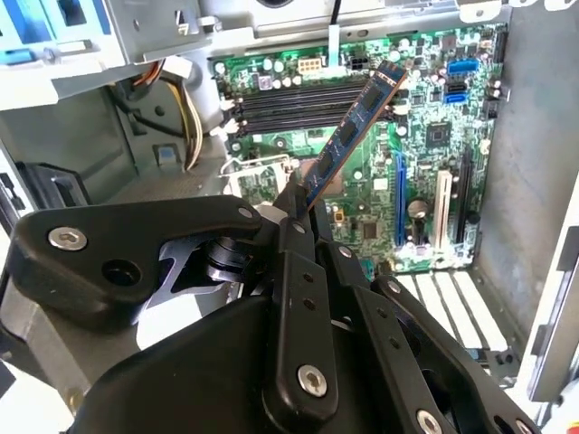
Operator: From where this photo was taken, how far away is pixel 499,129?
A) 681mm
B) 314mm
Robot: B
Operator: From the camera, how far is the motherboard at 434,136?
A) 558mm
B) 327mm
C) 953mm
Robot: B
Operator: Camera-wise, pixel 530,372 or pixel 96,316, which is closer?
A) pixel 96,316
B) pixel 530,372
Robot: A
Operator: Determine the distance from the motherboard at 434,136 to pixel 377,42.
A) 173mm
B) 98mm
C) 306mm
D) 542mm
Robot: B
